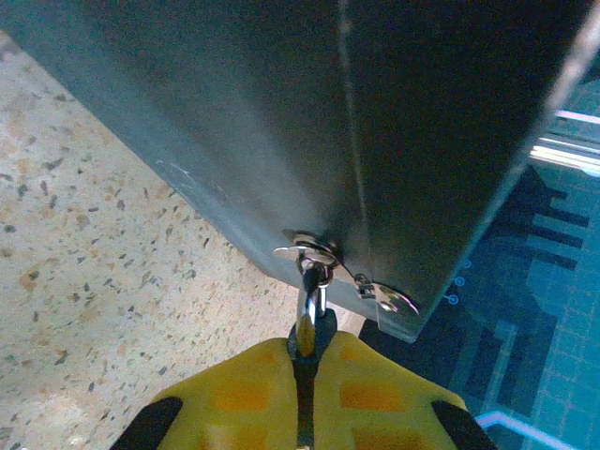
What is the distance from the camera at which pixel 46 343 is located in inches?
3.24

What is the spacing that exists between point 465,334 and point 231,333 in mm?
603

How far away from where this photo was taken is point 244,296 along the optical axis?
0.168 m

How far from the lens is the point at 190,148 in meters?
0.069

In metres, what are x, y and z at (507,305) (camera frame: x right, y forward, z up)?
(0.373, 0.650, -0.145)

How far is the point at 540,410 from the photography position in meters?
0.587

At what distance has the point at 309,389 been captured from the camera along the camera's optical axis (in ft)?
0.242

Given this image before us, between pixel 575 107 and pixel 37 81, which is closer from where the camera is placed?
pixel 37 81

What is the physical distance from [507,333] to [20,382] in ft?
2.357

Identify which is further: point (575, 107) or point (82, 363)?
point (575, 107)

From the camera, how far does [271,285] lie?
7.60 inches

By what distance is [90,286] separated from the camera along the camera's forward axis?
0.088m

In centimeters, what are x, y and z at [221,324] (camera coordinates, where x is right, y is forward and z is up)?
(-3.4, 15.7, -4.3)

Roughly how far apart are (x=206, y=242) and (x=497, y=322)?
2.191 feet

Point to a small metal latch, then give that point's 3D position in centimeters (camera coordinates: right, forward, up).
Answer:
[308, 251], at (0.2, 9.2, -0.7)

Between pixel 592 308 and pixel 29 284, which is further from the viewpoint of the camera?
pixel 592 308

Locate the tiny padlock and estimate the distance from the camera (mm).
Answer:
[308, 304], 87 mm

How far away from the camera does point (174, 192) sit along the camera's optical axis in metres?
0.104

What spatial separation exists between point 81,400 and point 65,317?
0.097 ft
